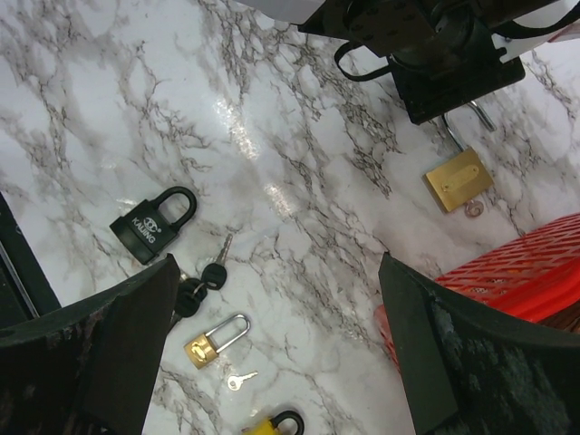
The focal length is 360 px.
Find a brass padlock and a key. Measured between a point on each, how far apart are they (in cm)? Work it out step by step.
Brass padlock: pixel (202, 351), depth ≈ 37.7 cm
Key: pixel (214, 275), depth ≈ 38.7 cm
Difference across the image ≈ 8.0 cm
Depth difference = 38.7 - 37.7 = 1.0 cm
Straight-line distance = √(difference across the image² + depth difference²) = √(8.0² + 1.0²) = 8.1 cm
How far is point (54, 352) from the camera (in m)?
0.072
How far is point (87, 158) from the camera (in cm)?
40.0
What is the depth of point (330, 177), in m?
0.409
